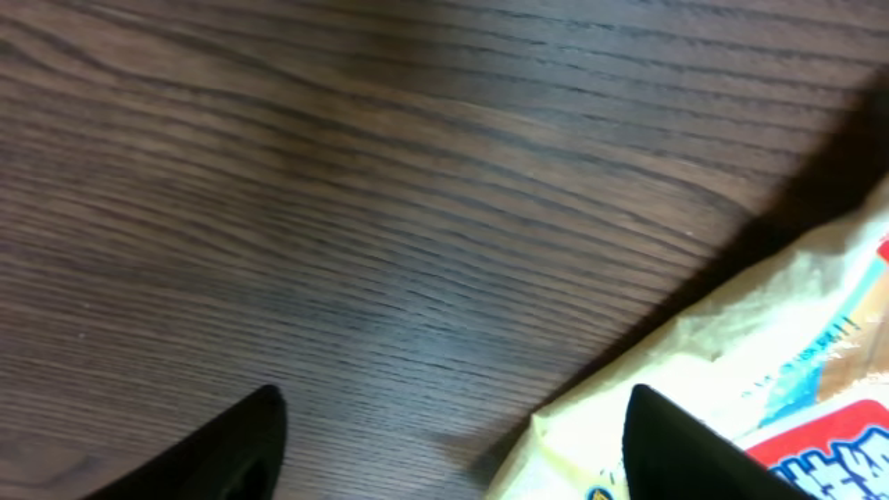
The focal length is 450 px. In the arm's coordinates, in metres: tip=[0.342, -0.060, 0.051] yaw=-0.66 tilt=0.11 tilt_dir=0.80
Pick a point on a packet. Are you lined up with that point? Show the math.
Packet: at (767, 360)
Going straight down, the gripper lands at: (441, 290)
Gap right in the picture ≈ 0.097 m
Gap up in the picture ≈ -0.009 m
Picture right, in the arm's axes = (cos(yaw), sin(yaw)) = (cos(-0.66), sin(-0.66)) = (0.790, -0.613)
Picture up, in the arm's axes = (-sin(yaw), cos(yaw)) = (0.613, 0.790)
Move = gap right · picture right + gap up · picture up = 0.097 · (0.790, -0.613) + (-0.009) · (0.613, 0.790) = (0.071, -0.067) m
New position = tip + move = (0.342, -0.060) + (0.071, -0.067) = (0.413, -0.127) m
Length of the move = √(0.071² + (-0.067)²) = 0.098 m
Lined up (within 0.02 m)? 0.098 ≥ 0.02, so no
